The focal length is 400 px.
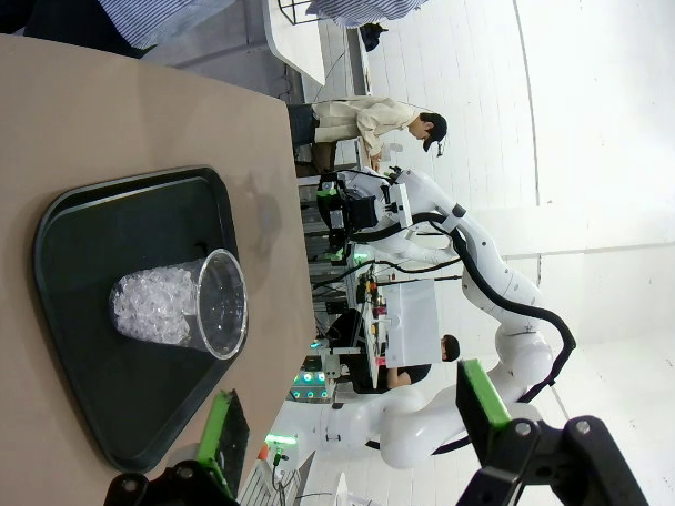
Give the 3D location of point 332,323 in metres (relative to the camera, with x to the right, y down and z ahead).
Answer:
(-0.040, 0.548, 3.077)

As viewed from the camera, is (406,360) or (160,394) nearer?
(160,394)

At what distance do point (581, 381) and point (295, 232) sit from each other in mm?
3435

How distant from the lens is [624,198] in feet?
10.774

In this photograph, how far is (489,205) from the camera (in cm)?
363.7

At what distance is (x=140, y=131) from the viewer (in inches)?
14.54

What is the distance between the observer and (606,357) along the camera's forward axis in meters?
3.343

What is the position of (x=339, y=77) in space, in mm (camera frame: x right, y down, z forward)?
(10, -1641, 3488)

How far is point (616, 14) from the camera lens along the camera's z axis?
2828 millimetres

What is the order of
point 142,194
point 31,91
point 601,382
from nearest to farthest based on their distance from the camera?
point 31,91, point 142,194, point 601,382

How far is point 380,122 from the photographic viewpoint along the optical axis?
247.3cm

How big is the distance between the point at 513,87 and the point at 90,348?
3911mm

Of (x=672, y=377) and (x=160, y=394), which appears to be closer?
(x=160, y=394)

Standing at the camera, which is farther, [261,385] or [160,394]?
[261,385]

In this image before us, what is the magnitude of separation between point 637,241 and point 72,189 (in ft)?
14.858

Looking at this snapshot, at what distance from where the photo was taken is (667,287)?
10.961 ft

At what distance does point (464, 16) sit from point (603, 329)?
3.532 metres

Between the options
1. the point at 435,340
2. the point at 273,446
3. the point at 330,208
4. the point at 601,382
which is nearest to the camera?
the point at 330,208

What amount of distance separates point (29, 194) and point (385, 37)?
12.552 ft

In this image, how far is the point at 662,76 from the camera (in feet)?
9.359

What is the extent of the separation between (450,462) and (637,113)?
3.696 meters

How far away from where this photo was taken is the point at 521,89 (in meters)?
3.291

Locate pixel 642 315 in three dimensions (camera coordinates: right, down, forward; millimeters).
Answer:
(3372, 640, 3486)
